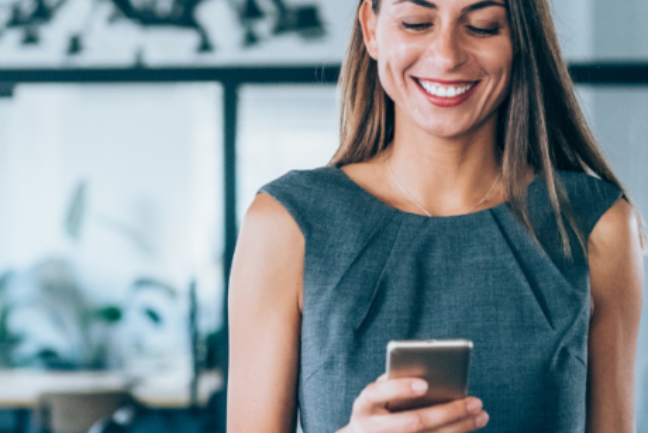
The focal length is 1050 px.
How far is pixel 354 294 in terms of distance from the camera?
103 centimetres

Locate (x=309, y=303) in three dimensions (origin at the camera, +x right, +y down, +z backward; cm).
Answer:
(-1, 9, -105)

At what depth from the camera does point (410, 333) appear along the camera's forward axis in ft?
3.37

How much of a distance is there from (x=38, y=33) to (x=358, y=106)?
3.88m

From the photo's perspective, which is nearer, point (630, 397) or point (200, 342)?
point (630, 397)

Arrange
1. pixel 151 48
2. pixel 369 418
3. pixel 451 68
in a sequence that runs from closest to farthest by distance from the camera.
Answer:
pixel 369 418
pixel 451 68
pixel 151 48

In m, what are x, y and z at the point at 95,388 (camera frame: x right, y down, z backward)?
(-1.11, 0.84, -5.19)

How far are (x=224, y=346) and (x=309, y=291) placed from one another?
12.8 feet

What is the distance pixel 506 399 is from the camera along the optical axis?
1.00 metres

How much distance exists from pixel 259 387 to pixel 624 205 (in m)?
0.44

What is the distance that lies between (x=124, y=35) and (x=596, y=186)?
12.7 feet

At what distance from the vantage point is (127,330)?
5.36 metres

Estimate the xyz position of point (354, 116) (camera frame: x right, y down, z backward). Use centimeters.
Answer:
(4, -11, -120)

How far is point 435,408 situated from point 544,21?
0.44m

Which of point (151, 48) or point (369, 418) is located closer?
point (369, 418)

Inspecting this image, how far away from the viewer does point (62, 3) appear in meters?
4.78

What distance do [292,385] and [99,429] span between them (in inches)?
75.7

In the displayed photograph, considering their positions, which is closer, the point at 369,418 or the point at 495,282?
the point at 369,418

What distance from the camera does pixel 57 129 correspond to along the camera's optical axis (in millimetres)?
5289

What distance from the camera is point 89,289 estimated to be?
5401mm

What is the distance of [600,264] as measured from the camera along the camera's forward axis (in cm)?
109

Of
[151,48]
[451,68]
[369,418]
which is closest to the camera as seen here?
[369,418]

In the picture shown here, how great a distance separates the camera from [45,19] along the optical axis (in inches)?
189
